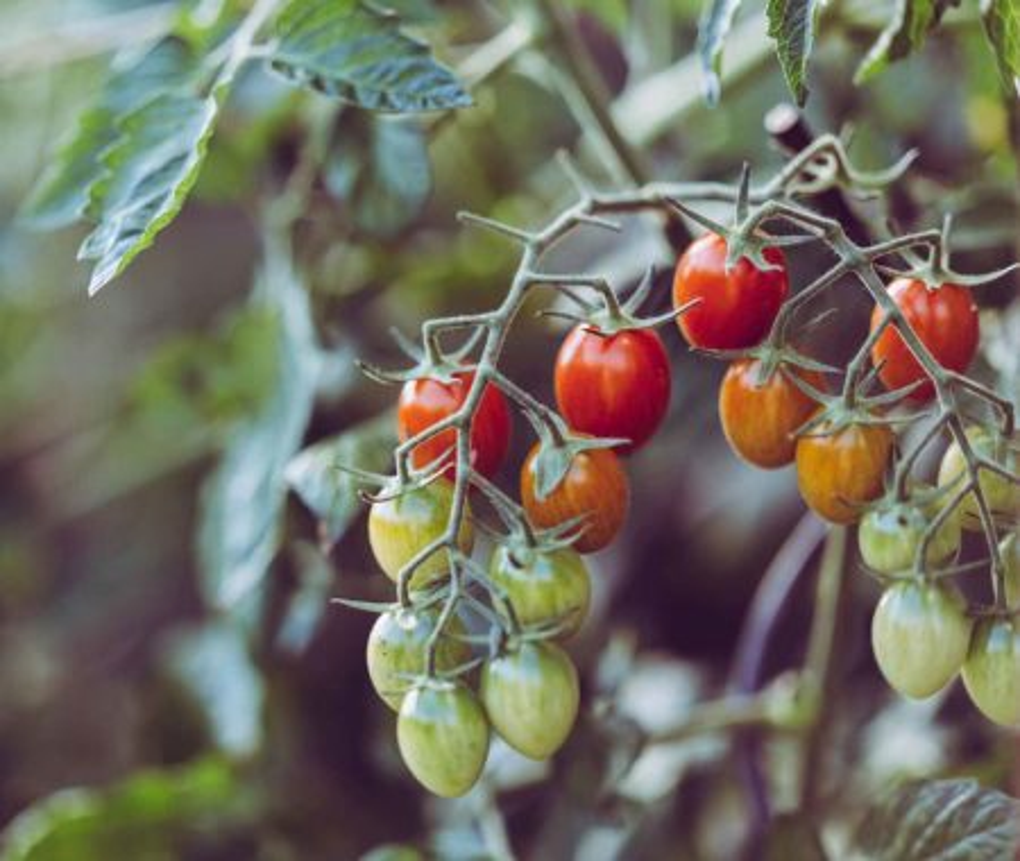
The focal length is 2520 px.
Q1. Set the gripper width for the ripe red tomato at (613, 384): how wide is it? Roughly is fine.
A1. Maybe 0.03 m.

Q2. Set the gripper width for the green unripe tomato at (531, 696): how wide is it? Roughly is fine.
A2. I'd put it at 0.02 m.

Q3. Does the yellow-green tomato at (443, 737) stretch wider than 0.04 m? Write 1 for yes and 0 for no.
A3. 0

